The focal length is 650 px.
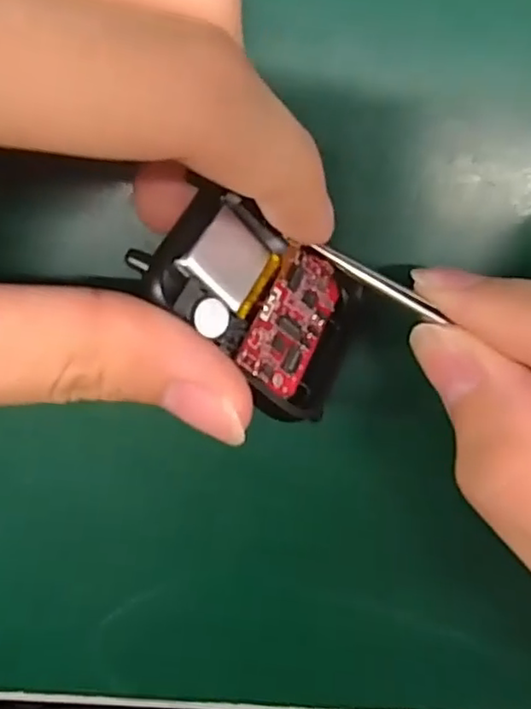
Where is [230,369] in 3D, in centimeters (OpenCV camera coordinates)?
(-0.6, 0.2, 11.2)

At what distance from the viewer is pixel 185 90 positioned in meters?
0.077

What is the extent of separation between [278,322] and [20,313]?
4.9 cm

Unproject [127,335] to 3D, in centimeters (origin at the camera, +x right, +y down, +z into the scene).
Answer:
(-2.2, -0.3, 10.4)

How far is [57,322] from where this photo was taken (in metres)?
0.102

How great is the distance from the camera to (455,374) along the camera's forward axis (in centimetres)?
12.2

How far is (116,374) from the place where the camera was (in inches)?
4.18

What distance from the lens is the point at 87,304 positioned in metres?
0.104

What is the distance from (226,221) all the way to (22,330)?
0.143ft

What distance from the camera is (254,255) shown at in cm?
12.7

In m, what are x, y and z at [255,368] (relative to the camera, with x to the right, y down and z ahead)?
(-0.002, 0.002, 0.124)

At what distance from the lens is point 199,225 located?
0.389ft

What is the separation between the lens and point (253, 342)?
0.407ft

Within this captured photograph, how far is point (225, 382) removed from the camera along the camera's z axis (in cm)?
11.0

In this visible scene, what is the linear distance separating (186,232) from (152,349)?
0.024m

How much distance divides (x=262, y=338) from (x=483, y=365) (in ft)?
0.134

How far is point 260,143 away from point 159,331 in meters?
0.034
